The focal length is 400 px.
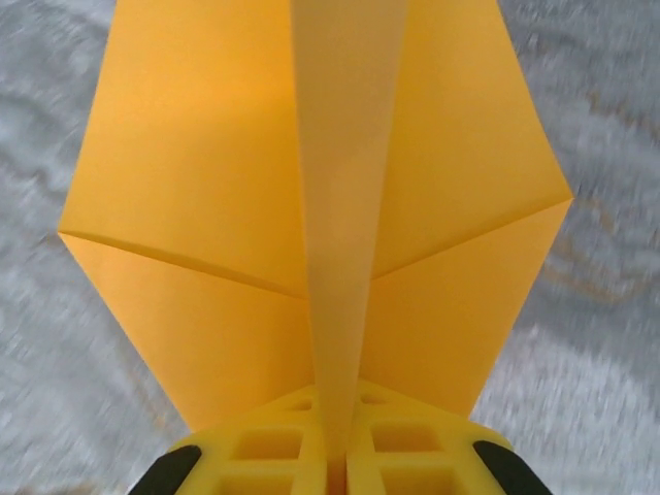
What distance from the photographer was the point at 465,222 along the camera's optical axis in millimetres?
94

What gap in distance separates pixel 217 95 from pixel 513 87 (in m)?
0.072

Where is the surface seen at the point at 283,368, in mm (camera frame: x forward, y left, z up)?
(99, 12, -30)

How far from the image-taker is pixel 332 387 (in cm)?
6.5

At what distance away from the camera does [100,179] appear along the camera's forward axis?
97mm

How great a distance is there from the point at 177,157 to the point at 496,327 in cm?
8.9

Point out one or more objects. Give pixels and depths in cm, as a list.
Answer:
- paper plane (197, 197): 9.7 cm

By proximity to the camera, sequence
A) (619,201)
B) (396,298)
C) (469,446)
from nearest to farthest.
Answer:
(469,446) < (396,298) < (619,201)

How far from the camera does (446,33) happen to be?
0.095 m

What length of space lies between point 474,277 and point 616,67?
82 millimetres

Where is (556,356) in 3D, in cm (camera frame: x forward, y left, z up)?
(12.0, -6.8, -3.3)

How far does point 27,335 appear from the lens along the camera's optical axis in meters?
0.127

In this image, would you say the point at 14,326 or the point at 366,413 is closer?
the point at 366,413

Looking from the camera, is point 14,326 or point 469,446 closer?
point 469,446

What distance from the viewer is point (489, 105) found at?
97 millimetres

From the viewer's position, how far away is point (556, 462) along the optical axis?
0.396 ft

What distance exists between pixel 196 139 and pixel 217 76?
0.016m

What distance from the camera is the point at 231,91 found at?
0.317 ft
